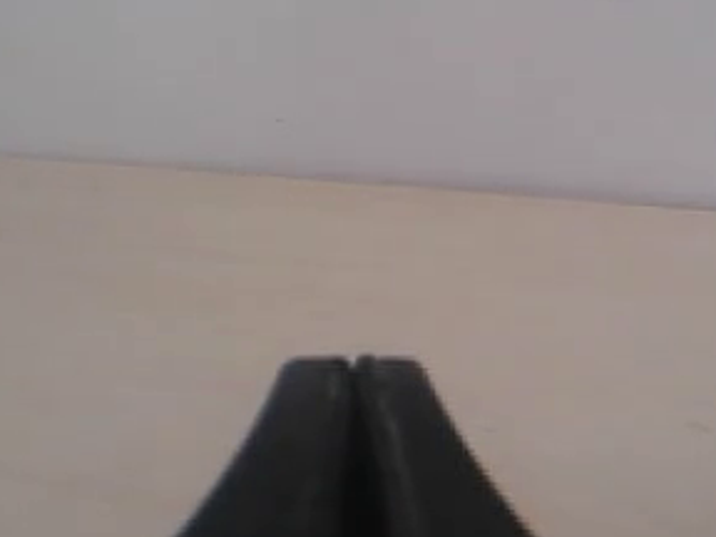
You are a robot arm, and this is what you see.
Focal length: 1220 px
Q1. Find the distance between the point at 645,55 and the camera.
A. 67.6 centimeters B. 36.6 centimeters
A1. A

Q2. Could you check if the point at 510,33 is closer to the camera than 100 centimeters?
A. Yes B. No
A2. A

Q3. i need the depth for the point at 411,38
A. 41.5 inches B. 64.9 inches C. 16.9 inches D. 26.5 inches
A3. D

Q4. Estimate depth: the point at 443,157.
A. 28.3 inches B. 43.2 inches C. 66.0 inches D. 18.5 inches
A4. A

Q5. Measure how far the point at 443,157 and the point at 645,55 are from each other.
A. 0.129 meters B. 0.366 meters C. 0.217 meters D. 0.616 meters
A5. A

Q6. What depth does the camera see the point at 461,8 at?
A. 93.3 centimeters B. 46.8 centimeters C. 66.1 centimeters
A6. C

